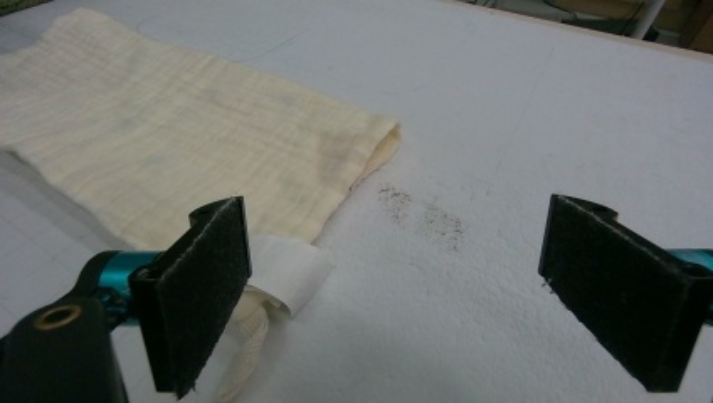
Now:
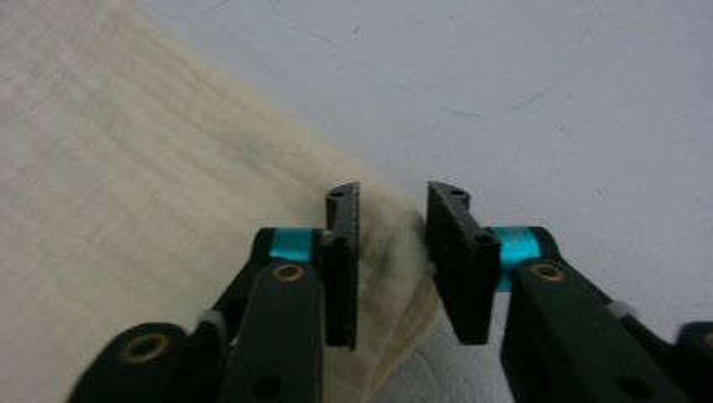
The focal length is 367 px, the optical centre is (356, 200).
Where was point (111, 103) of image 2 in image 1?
[203, 100]
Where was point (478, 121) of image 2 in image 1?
[396, 95]
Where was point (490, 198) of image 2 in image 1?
[406, 119]
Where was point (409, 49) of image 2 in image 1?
[357, 73]
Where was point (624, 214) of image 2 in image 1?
[471, 119]
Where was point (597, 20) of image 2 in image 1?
[449, 57]
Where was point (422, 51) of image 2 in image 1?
[364, 73]
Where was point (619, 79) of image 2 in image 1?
[462, 76]
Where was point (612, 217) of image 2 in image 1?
[465, 120]
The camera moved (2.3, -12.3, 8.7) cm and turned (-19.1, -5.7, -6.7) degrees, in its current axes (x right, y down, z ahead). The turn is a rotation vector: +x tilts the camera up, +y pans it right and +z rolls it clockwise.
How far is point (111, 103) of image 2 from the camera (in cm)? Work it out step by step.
In image 1: (203, 100)
Lens distortion: small
Corrected for the turn = (203, 100) rotated by (19.1, 5.7, 6.7) degrees = (244, -62)
Parallax in y = -62 - 103 = -165 px
Pixels from centre = -62 - 200 = -262 px
Depth = (focal length * move down - pixels from centre * move ahead) / parallax = (367 * (-12.3) - (-262) * 8.7) / (-165) = (-4514.1 - (-2279.4)) / (-165) = -2234.7 / (-165) = 13.5 cm
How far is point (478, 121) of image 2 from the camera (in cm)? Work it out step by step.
In image 1: (396, 95)
Lens distortion: small
Corrected for the turn = (396, 95) rotated by (19.1, 5.7, 6.7) degrees = (467, -52)
Parallax in y = -52 - 121 = -173 px
Pixels from centre = -52 - 200 = -252 px
Depth = (focal length * move down - pixels from centre * move ahead) / parallax = (367 * (-12.3) - (-252) * 8.7) / (-173) = (-4514.1 - (-2192.4)) / (-173) = -2321.7 / (-173) = 13.4 cm
